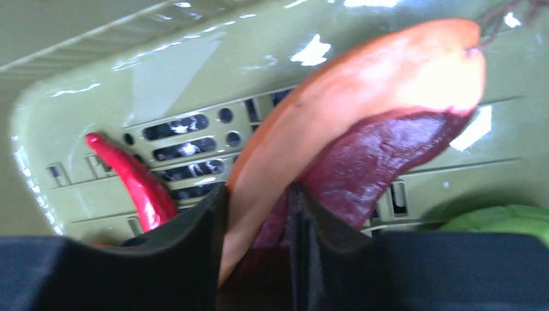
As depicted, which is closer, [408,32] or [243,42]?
[408,32]

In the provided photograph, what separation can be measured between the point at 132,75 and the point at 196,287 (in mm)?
143

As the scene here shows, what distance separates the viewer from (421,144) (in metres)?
0.122

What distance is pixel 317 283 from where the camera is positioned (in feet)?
0.221

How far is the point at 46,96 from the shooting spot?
0.607ft

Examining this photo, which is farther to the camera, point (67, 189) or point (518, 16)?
point (67, 189)

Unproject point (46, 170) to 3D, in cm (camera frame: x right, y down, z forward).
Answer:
(-16.9, 0.9, 20.6)

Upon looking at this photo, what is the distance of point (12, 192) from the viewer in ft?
0.662

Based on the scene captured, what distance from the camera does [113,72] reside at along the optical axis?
17.3 cm

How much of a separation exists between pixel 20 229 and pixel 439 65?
284mm

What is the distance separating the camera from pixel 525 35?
0.127m

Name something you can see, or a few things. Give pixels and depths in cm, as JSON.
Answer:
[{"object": "red chili", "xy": [136, 184], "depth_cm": 17.7}, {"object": "green fruit", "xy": [508, 217], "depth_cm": 12.9}, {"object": "dark purple eggplant", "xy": [382, 162], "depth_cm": 12.5}, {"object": "orange carrot", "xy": [362, 91], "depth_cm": 11.2}]

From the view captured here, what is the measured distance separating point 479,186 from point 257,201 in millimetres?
122

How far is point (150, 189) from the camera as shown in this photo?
17.9 centimetres

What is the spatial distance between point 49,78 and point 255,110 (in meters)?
0.136

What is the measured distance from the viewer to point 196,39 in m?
0.157

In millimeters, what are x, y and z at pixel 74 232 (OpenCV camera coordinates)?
(-161, 59, 223)

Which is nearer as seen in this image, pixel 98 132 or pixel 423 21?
pixel 423 21
